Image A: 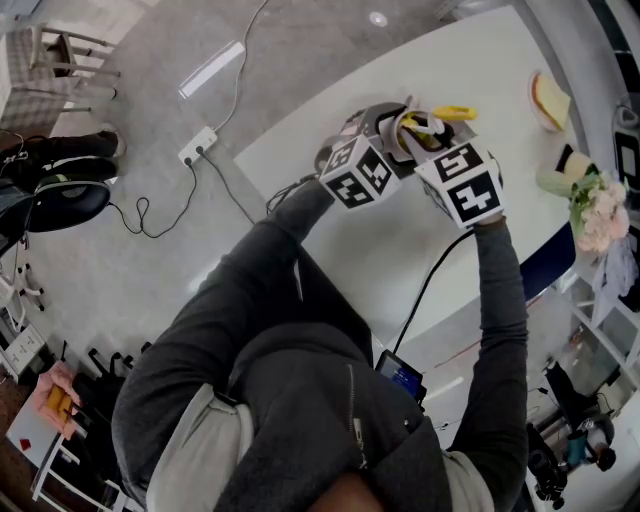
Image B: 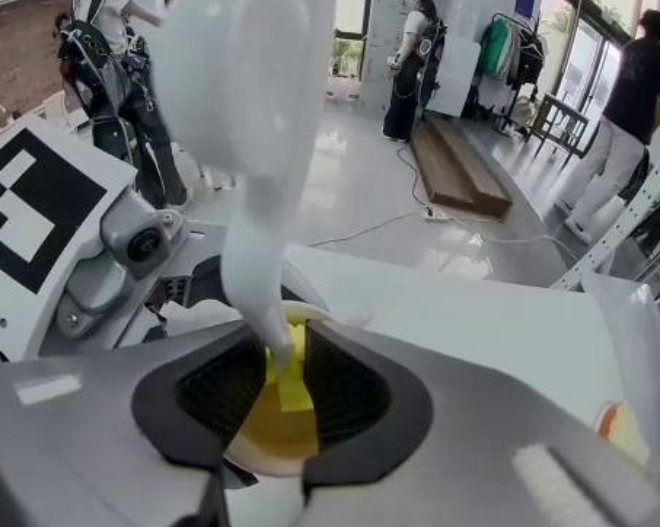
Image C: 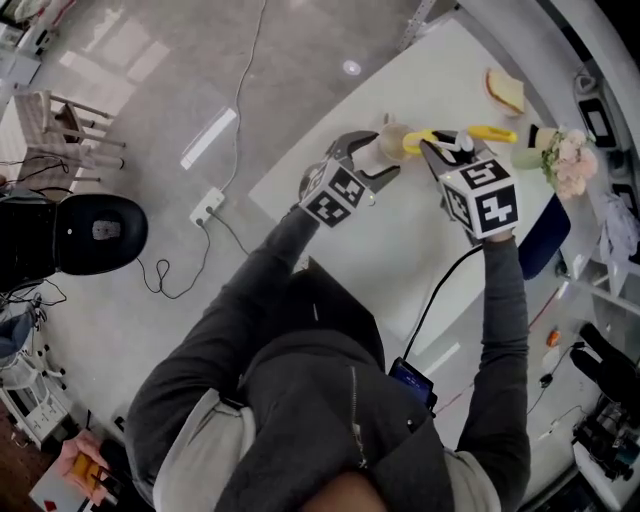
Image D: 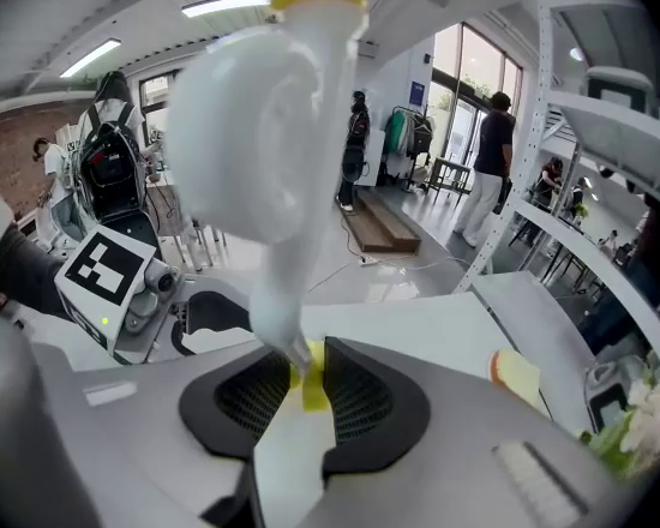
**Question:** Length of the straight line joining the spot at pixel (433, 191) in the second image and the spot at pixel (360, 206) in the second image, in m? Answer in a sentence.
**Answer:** The real-world distance between the spot at pixel (433, 191) in the second image and the spot at pixel (360, 206) in the second image is approximately 0.58 m.

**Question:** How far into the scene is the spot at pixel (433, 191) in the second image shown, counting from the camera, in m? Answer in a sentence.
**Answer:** Measured from the camera, the spot at pixel (433, 191) in the second image shown is 1.54 m away.

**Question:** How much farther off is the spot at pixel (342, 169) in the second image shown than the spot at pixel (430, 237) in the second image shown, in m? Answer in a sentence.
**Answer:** Along the optical axis, the spot at pixel (342, 169) in the second image shown lies beyond the spot at pixel (430, 237) in the second image shown by 0.28 m.

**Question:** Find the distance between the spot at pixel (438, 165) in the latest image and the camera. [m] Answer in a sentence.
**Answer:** Along the camera's viewing axis, the spot at pixel (438, 165) in the latest image is 3.08 m out.

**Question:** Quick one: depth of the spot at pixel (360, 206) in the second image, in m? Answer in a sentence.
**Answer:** The camera sees the spot at pixel (360, 206) in the second image at a depth of 1.48 m.

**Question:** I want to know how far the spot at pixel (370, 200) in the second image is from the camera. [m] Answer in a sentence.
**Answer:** The z-distance from the camera to the spot at pixel (370, 200) in the second image is 1.52 m.

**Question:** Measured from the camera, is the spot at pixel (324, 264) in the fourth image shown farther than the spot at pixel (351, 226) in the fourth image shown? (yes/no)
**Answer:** no

